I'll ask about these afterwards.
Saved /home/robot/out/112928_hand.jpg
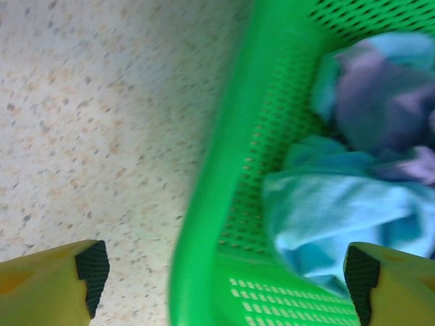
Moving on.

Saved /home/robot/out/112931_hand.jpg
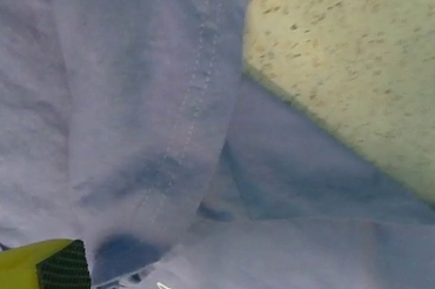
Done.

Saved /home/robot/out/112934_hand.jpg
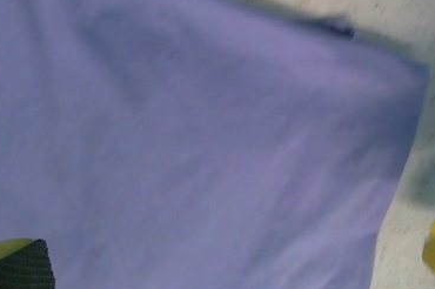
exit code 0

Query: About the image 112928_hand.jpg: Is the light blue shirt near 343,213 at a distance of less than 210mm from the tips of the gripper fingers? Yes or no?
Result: Yes
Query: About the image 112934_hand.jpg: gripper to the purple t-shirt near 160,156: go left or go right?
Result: Left
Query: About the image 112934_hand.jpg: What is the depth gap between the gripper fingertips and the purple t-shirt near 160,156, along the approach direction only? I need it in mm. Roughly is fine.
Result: About 153mm
